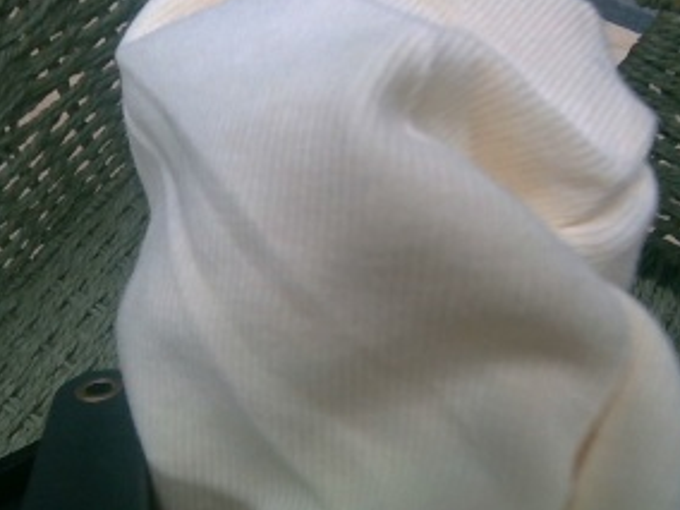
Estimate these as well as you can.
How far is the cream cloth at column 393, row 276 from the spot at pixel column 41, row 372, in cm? 19.3 centimetres
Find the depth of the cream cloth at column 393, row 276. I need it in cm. 6.0 centimetres
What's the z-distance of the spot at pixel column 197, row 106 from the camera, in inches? 2.5 inches
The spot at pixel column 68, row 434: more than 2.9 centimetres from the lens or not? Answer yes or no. yes
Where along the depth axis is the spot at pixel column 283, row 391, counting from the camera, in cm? 6.3 centimetres
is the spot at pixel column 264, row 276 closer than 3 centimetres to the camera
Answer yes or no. no
